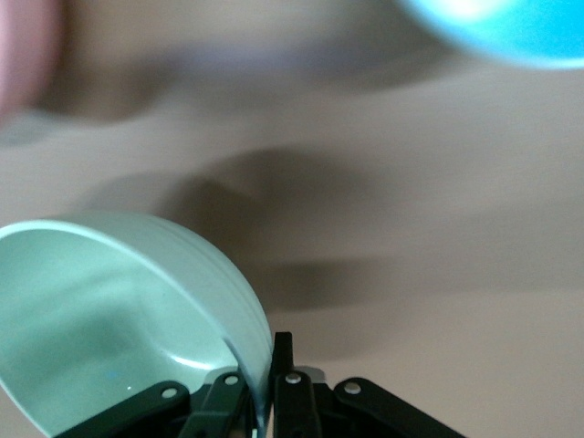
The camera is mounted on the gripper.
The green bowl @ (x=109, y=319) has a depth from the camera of 184 millimeters.
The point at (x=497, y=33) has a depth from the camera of 118 millimeters.
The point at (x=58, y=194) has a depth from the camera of 205 millimeters.
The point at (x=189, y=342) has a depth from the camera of 195 millimeters.
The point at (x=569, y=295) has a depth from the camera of 178 millimeters.
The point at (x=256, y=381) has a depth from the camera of 116 millimeters.
